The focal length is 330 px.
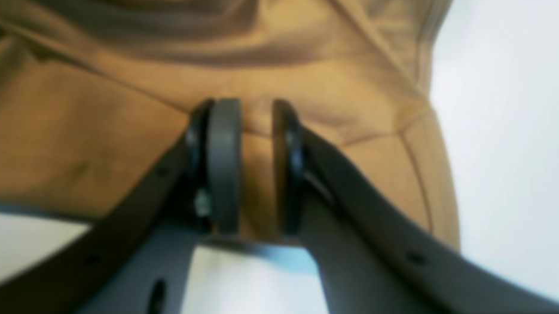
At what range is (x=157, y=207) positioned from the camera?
0.228ft

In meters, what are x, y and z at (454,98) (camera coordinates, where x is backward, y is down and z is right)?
(-0.189, -0.033, 0.096)

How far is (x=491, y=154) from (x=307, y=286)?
0.126 meters

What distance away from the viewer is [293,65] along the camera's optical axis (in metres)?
0.150

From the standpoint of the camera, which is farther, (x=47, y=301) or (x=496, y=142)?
(x=496, y=142)

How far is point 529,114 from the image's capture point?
0.201m

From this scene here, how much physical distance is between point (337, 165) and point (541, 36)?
20.3 centimetres

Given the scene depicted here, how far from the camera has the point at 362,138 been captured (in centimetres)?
15.3

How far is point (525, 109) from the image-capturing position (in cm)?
20.1

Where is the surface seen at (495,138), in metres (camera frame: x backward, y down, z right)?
(-0.194, -0.010, 0.120)

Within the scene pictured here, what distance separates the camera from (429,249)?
63 mm

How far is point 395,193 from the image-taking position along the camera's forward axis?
151 millimetres

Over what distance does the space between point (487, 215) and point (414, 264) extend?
0.520ft

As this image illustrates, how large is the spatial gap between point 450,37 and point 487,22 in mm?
27

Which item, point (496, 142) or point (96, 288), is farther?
point (496, 142)

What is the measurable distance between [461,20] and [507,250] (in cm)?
13.1

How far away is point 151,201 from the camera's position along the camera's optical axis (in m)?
0.072

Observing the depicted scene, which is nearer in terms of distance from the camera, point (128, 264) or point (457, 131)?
point (128, 264)

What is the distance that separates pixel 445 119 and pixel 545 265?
10.0cm

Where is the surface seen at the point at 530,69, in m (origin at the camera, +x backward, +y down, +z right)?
(-0.204, -0.052, 0.147)

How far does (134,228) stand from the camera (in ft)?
0.208
